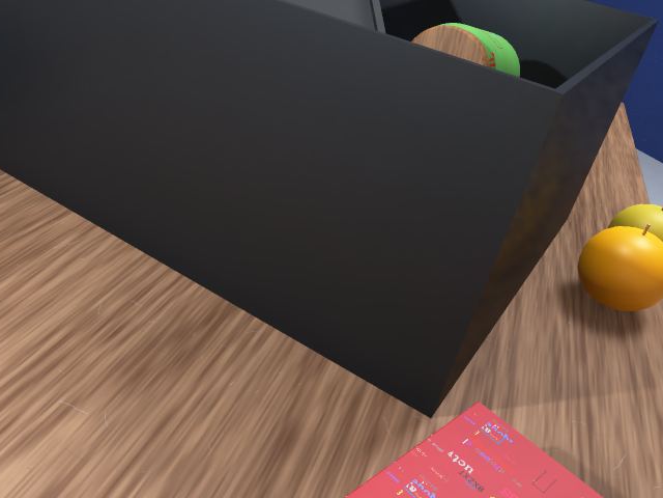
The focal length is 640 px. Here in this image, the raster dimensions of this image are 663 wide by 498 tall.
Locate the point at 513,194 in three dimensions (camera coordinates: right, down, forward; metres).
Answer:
(0.094, -0.028, 0.337)

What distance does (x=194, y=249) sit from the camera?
1.565 ft

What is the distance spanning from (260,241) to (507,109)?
191 millimetres

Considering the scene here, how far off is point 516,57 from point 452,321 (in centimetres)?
31.3

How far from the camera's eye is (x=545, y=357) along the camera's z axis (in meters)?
0.503

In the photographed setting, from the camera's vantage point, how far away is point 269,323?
46.4 centimetres

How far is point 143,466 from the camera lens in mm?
341

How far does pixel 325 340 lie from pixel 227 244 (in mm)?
99

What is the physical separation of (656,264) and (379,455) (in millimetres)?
309

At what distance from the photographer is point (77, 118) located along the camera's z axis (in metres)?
0.491

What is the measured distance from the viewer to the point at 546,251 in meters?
0.656

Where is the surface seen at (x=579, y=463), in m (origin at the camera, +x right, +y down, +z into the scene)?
(0.158, 0.136, 0.415)

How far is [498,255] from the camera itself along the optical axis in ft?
1.176

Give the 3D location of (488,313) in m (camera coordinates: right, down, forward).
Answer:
(0.108, 0.045, 0.444)

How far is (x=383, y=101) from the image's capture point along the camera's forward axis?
35.4cm

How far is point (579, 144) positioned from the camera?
1.576 feet

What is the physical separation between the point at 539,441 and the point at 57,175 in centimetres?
42.8

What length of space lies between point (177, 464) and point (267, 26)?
25.6 centimetres
